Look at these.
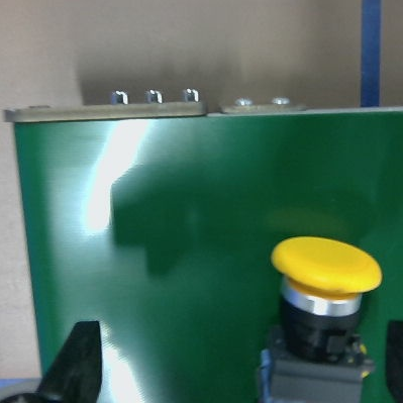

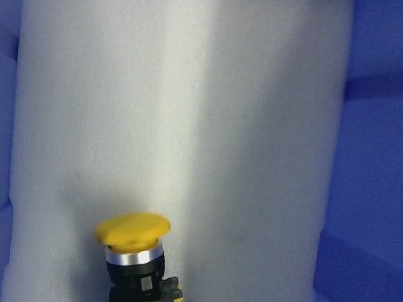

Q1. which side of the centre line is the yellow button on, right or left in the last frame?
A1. left

